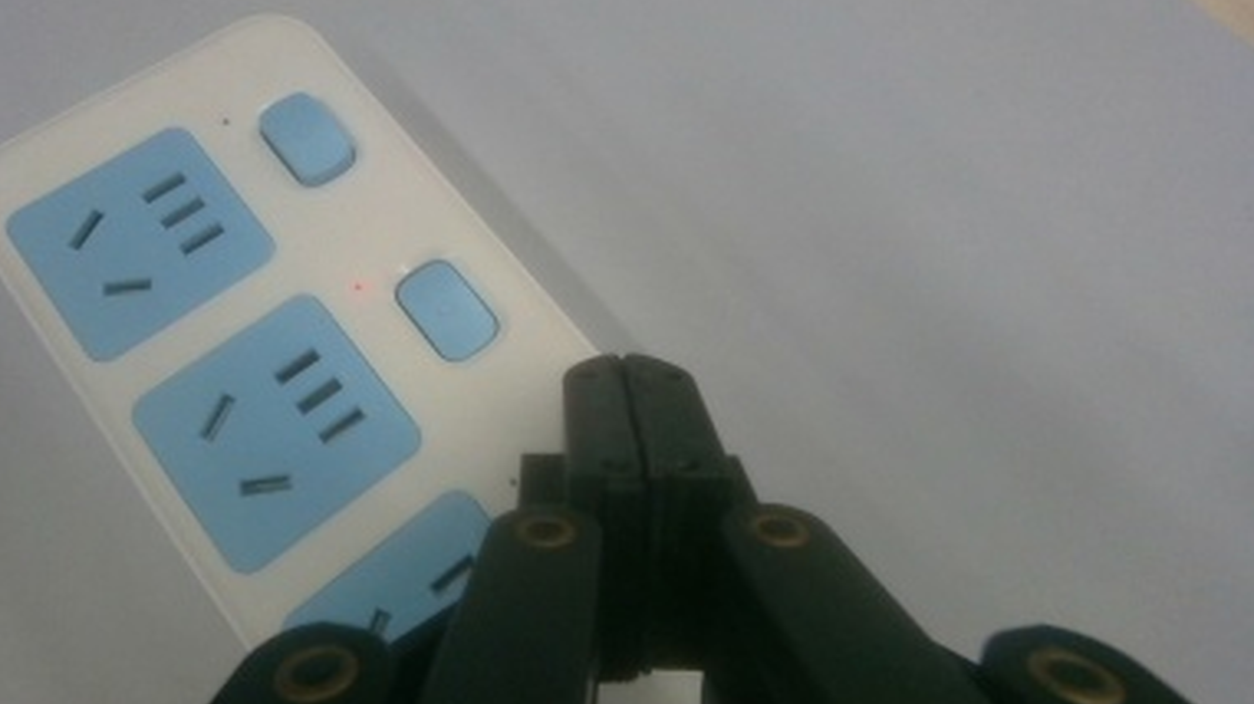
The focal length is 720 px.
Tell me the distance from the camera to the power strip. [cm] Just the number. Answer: 11.7
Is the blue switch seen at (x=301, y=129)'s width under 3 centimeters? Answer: yes
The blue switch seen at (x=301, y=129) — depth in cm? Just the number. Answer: 12.8
